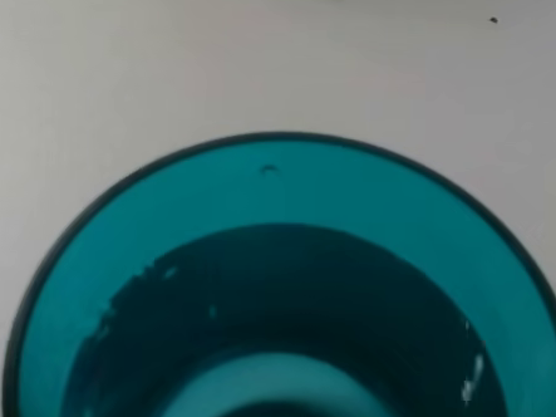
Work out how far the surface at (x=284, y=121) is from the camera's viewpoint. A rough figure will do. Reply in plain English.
24 centimeters or so.
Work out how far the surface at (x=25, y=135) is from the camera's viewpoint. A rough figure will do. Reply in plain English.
About 23 centimeters from the camera.
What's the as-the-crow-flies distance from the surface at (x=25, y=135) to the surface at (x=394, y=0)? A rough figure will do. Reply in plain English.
Approximately 13 centimeters.
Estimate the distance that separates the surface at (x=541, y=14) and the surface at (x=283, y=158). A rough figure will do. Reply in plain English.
Somewhere around 19 centimeters.
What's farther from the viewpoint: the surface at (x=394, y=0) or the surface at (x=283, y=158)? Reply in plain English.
My answer is the surface at (x=394, y=0).
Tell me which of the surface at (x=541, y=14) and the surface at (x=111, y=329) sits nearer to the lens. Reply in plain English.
The surface at (x=111, y=329) is closer to the camera.
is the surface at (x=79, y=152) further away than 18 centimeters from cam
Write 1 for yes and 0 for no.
1
